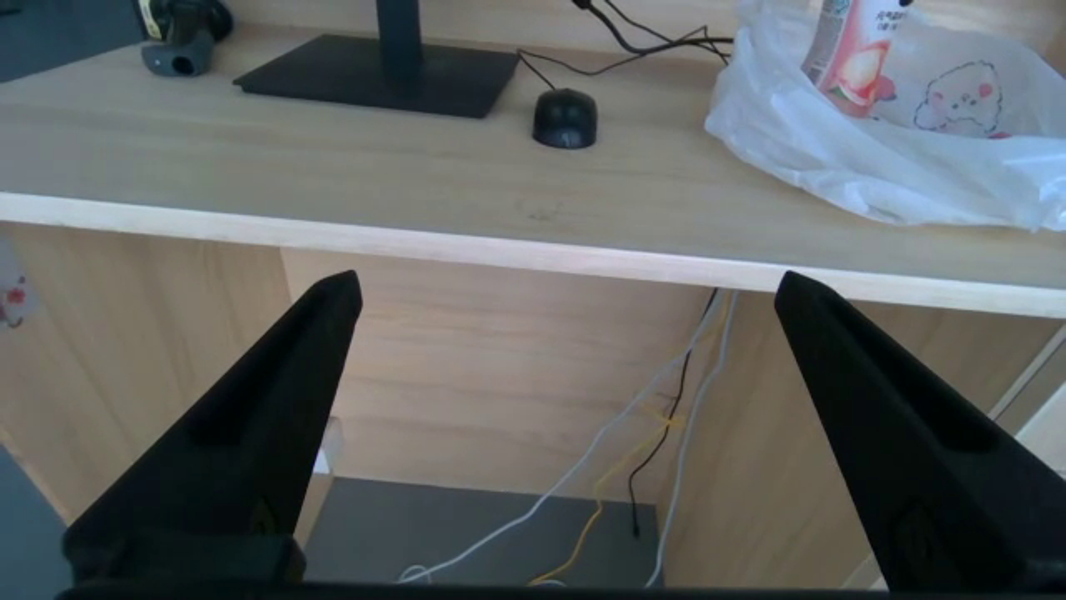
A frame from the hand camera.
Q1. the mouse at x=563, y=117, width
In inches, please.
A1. 1.9

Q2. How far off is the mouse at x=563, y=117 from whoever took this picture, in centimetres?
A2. 40.8

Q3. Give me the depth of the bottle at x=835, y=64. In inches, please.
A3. 16.3

